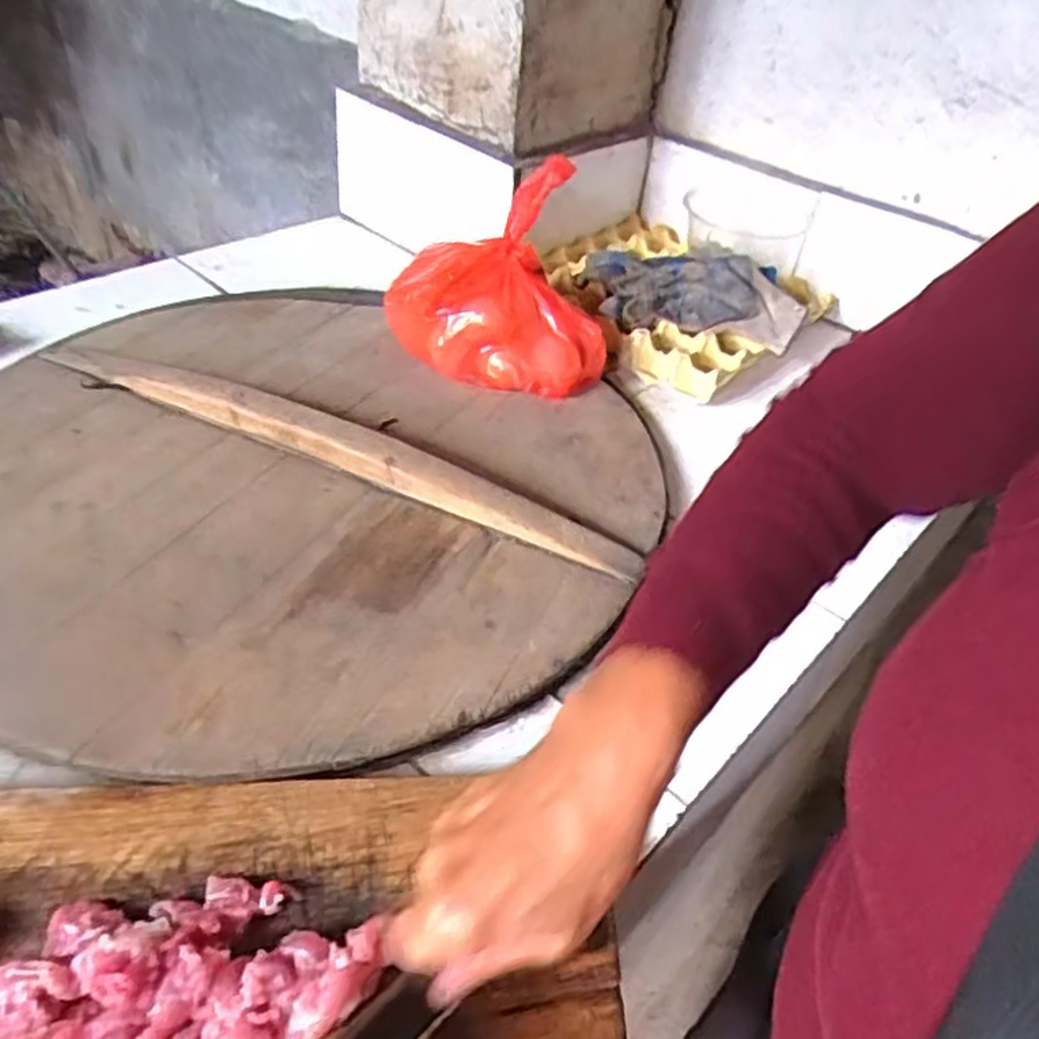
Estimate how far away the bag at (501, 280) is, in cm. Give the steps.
Opposite edges: (555, 154), (553, 399)
True span ≈ 22.4 cm
Span in pixels = √((555 - 553)² + (399 - 154)²) = 245 px
Focal length ≈ 800 px
Distance from the camera = focal length · true span / span in pixels = 800 · 22.4 / 245 = 73.1 cm
